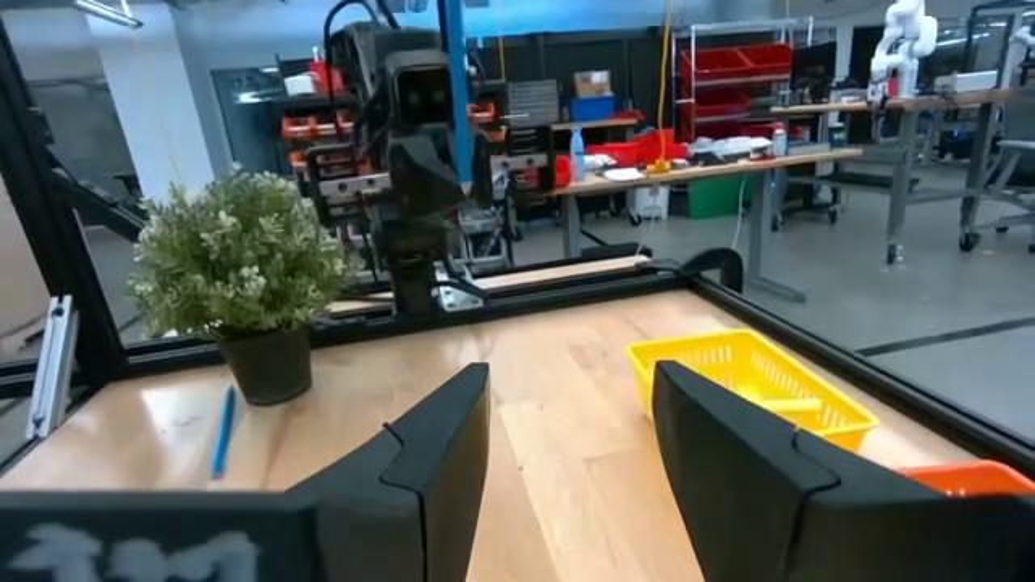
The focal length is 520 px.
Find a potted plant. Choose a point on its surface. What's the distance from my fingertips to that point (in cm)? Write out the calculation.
Where the fingertips would meet: pixel (571, 381), depth ~ 10.9 cm
Potted plant: pixel (246, 267), depth ~ 44.2 cm
Forward = object depth - fingertip depth = 44.2 - 10.9 = 33.3 cm
Right of the fingertips ~ -24.5 cm
Down from the fingertips ~ -4.0 cm
Total distance = sqrt(forward**2 + right**2 + down**2) = sqrt(33.3**2 + (-24.5)**2 + (-4.0)**2) = 41.5 cm
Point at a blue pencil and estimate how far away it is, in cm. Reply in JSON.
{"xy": [232, 393], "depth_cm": 53.7}
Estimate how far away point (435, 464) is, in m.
0.064
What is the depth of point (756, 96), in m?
4.674
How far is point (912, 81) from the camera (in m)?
2.994
